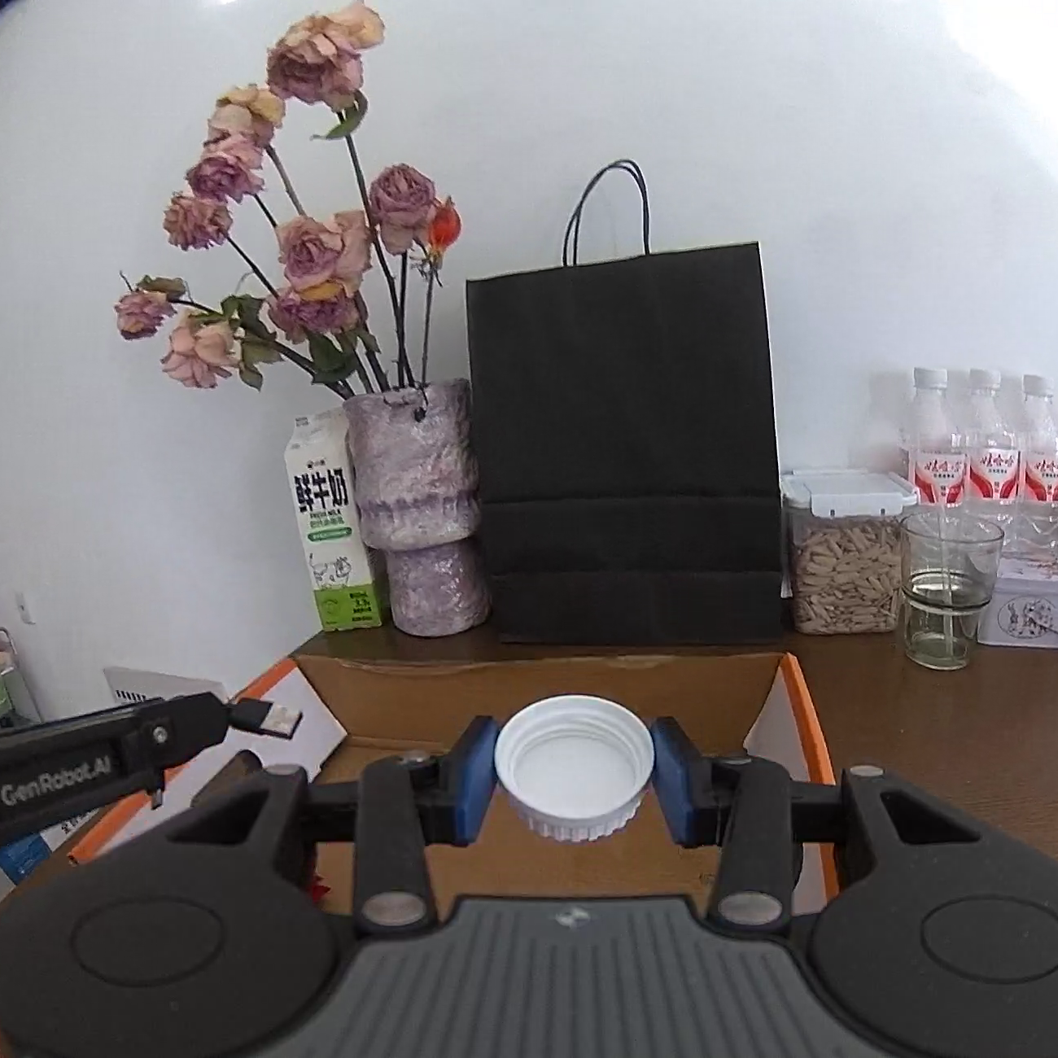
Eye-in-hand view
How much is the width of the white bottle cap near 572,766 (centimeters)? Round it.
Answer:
3 cm
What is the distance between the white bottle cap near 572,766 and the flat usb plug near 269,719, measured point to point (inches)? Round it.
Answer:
4 in
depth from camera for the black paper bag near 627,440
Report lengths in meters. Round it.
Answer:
0.49 m
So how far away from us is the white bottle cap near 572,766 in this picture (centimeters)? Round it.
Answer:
13 cm
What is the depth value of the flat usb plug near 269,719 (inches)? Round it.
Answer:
6 in
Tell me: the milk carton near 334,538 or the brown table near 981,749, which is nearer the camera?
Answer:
the brown table
